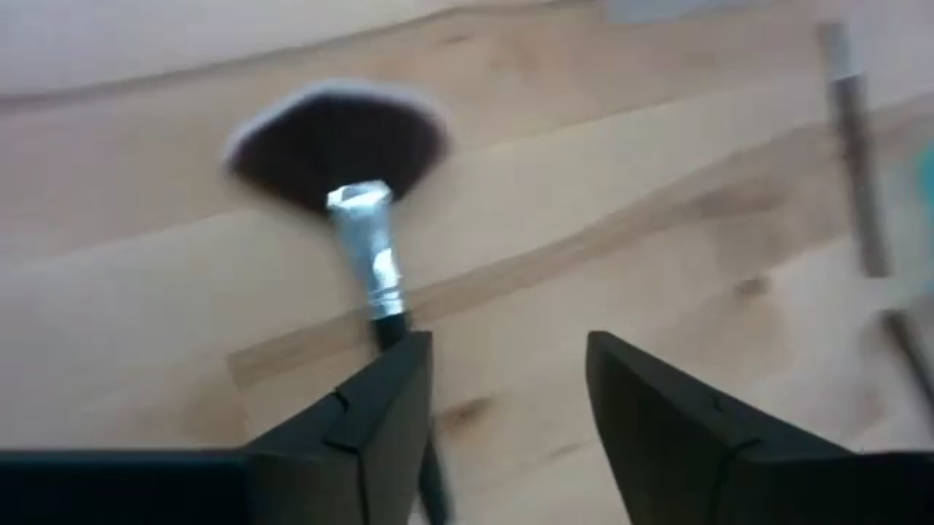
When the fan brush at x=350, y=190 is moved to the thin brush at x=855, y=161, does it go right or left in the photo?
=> right
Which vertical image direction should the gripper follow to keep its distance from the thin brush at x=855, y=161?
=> down
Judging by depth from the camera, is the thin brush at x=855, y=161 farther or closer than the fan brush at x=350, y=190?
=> farther
